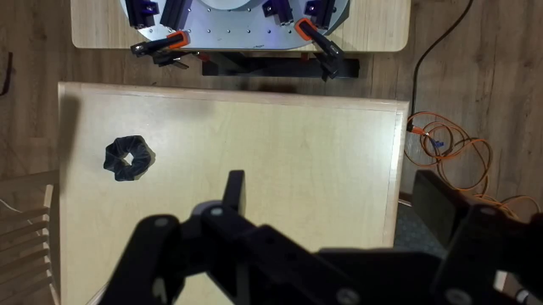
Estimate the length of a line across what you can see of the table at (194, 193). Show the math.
True size ≈ 74.9 cm
Endpoints: (60, 193), (398, 193)
Size in the image = 398 - 60 = 338 px
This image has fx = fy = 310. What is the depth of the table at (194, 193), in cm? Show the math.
Distance from the camera = focal length * true size / size in the image = 310 * 74.9 / 338 = 68.7 cm
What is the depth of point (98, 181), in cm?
70.5
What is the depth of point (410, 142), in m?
1.372
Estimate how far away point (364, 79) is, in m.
1.366
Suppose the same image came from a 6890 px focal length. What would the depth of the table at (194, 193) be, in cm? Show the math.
Distance from the camera = focal length * true size / size in the image = 6890 * 74.9 / 338 = 1526.8 cm
